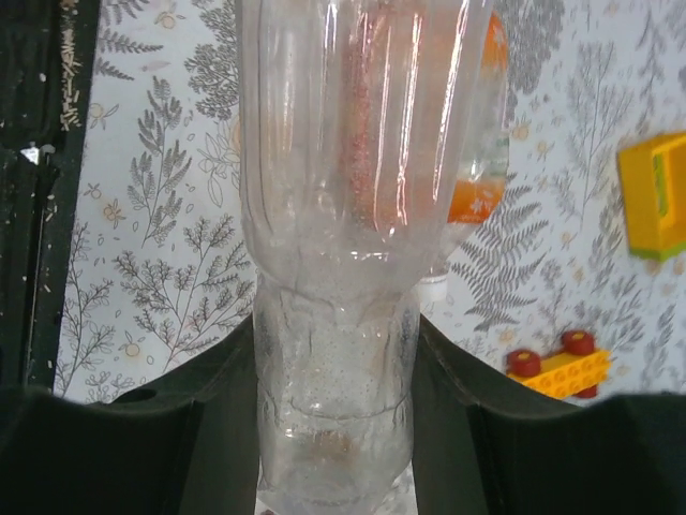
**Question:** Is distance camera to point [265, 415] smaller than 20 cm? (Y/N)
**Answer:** Y

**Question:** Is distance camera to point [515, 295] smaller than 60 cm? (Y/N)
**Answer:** Y

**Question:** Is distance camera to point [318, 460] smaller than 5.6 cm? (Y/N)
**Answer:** N

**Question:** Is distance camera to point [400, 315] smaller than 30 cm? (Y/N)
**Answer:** Y

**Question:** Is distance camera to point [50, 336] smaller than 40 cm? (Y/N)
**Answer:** Y

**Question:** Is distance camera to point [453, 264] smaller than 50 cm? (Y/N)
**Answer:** Y

